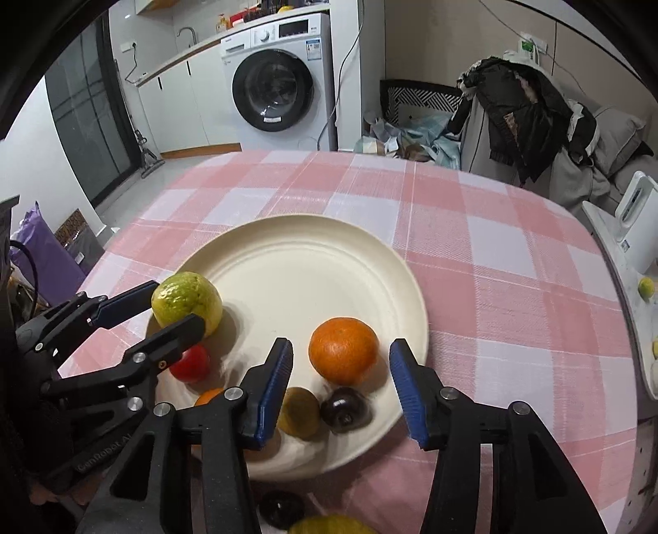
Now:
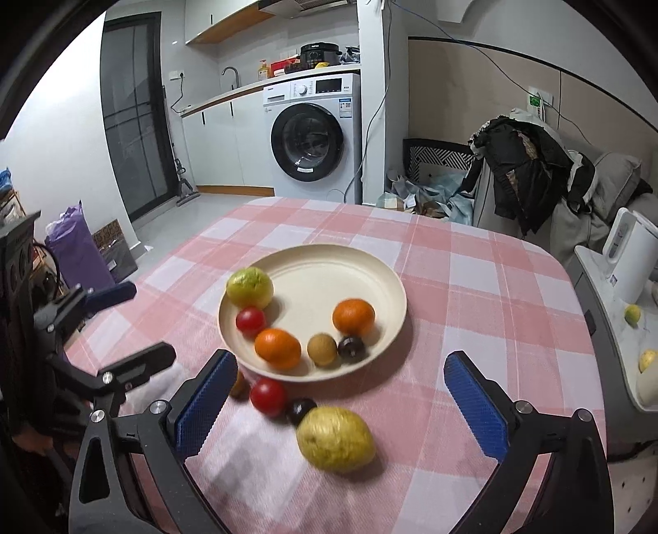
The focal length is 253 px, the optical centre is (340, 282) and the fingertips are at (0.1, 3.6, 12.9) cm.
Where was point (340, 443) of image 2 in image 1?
out of view
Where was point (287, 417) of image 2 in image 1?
[269, 522]
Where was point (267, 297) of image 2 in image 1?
[213, 317]
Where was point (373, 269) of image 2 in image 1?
[366, 251]
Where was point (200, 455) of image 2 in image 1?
out of view
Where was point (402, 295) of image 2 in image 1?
[416, 298]
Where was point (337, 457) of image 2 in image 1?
out of view
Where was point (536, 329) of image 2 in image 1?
[580, 329]
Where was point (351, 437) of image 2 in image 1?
out of view
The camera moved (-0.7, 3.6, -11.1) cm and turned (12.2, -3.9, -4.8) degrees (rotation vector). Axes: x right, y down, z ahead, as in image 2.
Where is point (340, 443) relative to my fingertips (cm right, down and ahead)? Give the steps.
Same point in image 1: out of view, so can't triangulate
Depth by eye: about 13.2 cm
Right of the camera: about 0.0 cm
Down from the camera: about 9.8 cm
From the fingertips = (right, down, depth) - fingertips = (0.0, 9.8, 13.2) - (0.1, 3.6, 12.9) = (-0.1, 6.2, 0.3) cm
If I closed now, would that point be between the fingertips? no
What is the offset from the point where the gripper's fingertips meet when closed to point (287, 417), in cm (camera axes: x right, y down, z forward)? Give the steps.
Same point in image 1: (269, 522)
Lens distortion: too large to triangulate
Depth by eye: about 17.5 cm
Right of the camera: about -4.1 cm
Down from the camera: about 10.6 cm
From the fingertips = (right, down, depth) - fingertips = (-4.1, 10.6, 17.5) - (0.1, 3.6, 12.9) = (-4.2, 7.0, 4.6) cm
If I closed now, would that point be between the fingertips? no
